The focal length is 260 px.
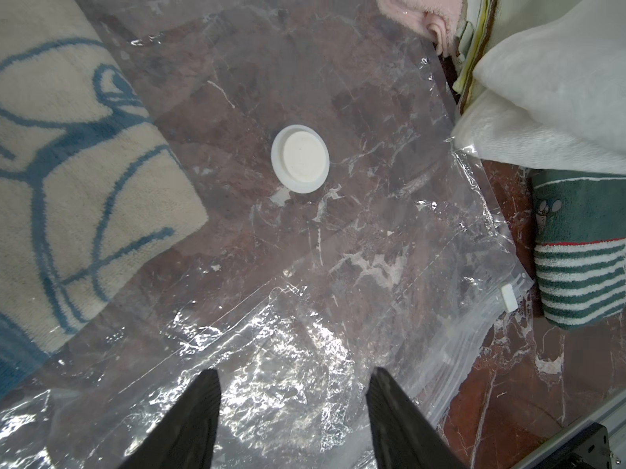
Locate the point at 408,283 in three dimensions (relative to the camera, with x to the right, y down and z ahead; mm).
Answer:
(97, 47, 279)

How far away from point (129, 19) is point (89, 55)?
63 millimetres

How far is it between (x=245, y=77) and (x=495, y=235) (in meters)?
0.326

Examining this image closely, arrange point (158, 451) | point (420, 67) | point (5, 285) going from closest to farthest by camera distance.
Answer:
point (158, 451) < point (5, 285) < point (420, 67)

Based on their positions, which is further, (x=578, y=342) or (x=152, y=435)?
(x=578, y=342)

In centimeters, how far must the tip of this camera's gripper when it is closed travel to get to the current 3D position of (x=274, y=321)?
12.8

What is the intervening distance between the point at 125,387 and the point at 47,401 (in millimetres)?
43

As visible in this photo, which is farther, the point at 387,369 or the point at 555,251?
the point at 555,251

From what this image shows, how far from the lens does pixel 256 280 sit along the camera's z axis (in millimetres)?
214

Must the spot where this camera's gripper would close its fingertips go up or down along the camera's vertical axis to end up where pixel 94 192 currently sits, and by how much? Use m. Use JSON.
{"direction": "up", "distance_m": 0.072}

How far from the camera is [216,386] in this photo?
90 mm

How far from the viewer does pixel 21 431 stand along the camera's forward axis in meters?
0.151

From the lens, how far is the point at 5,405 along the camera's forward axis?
148 mm

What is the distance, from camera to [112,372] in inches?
6.74

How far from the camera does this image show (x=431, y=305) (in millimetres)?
291

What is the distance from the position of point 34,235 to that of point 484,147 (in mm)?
372

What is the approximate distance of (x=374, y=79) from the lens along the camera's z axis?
26.7 centimetres

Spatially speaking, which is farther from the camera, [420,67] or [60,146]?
[420,67]

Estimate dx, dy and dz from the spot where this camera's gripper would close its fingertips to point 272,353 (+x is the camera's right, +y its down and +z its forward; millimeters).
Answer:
(-27, 44, 123)

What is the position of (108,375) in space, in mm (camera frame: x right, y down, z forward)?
(-140, 91, 170)

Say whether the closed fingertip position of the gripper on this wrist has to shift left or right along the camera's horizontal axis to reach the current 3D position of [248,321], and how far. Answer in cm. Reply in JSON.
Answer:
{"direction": "left", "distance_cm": 4.6}

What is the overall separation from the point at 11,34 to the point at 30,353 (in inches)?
6.13

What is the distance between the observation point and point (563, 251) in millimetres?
335

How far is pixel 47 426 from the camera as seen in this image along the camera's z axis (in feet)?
0.511

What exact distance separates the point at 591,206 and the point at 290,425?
407 millimetres

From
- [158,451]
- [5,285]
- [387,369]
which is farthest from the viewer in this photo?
[387,369]

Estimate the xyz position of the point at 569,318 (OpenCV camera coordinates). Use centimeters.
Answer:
(30.6, 9.5, 34.0)
